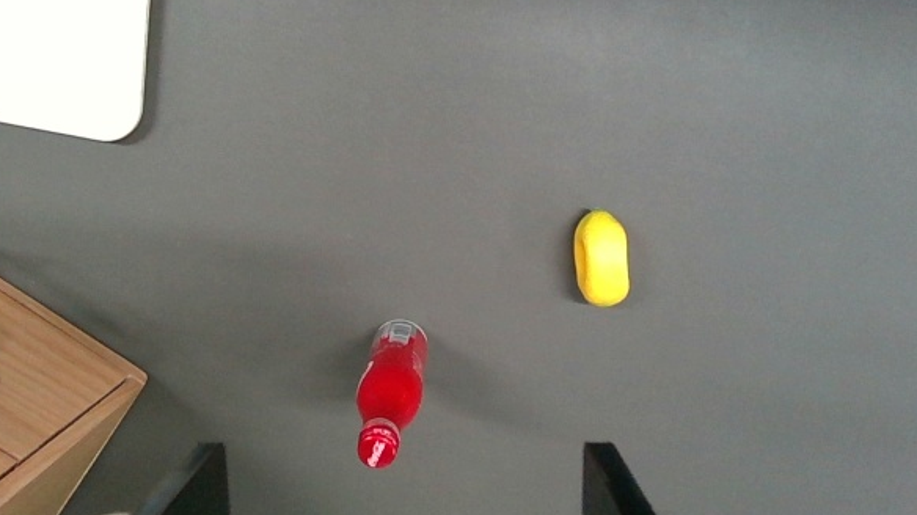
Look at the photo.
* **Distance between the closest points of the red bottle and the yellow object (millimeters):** 146 millimeters
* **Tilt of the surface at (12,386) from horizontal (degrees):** 90°
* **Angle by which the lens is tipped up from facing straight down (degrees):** 14°
